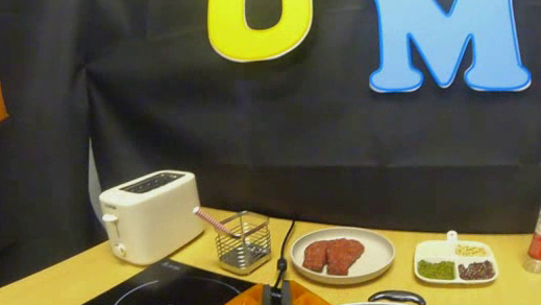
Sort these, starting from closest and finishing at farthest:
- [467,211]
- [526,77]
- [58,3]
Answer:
[526,77] → [467,211] → [58,3]

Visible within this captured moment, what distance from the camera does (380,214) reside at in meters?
0.749

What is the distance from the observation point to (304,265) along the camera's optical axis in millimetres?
600

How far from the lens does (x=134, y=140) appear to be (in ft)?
3.031

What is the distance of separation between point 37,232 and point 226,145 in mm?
764

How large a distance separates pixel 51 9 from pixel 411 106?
3.561 feet

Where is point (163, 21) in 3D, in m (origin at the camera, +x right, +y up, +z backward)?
(-0.304, 0.418, -0.852)

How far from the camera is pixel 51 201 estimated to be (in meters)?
0.931

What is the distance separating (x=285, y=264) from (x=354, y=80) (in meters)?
0.462

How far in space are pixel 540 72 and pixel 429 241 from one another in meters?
0.476

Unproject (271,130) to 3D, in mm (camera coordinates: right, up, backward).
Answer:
(3, 62, -826)

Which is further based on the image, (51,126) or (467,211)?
(51,126)

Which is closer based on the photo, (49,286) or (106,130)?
(49,286)

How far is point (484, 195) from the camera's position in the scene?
24.89 inches

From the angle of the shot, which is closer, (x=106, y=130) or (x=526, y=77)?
(x=526, y=77)

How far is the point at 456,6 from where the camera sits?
0.581 metres

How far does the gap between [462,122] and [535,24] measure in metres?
0.312

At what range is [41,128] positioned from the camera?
34.43 inches

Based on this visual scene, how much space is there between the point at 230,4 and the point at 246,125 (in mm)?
360

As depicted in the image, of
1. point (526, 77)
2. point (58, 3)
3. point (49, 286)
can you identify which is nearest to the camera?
point (49, 286)

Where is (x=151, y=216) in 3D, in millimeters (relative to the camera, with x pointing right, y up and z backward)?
(-230, -141, -614)

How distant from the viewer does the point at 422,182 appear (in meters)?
0.692

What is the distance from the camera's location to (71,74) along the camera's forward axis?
0.930 meters
